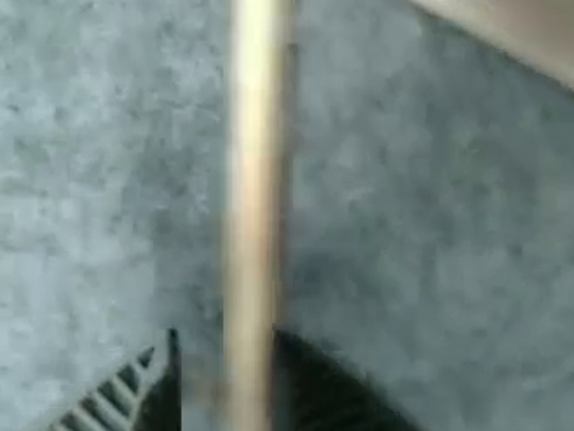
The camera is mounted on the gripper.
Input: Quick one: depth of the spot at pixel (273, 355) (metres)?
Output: 0.117 metres
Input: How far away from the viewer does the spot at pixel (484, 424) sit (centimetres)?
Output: 11.6 centimetres
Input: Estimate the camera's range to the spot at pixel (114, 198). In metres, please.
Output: 0.111 metres
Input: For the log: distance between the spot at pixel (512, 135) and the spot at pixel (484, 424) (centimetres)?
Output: 4.2 centimetres
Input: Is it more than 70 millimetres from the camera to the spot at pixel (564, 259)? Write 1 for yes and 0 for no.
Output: 1
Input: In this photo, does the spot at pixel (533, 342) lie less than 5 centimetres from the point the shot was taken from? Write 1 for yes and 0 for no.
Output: 0
